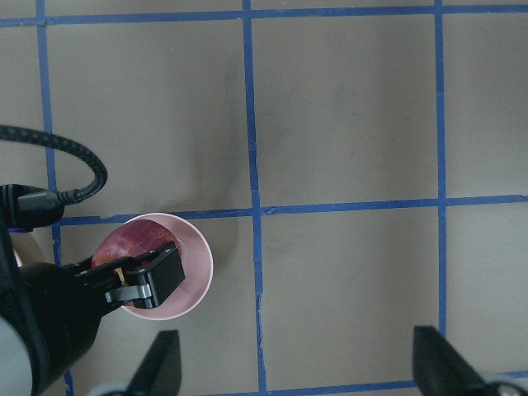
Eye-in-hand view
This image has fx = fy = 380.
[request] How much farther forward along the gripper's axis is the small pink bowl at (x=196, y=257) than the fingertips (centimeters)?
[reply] 29.6 cm
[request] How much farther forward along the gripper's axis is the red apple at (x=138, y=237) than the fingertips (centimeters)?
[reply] 20.3 cm
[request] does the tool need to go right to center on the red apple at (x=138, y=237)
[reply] Nope
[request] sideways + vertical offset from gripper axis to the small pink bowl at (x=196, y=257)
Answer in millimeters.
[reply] 97 mm left, 44 mm down
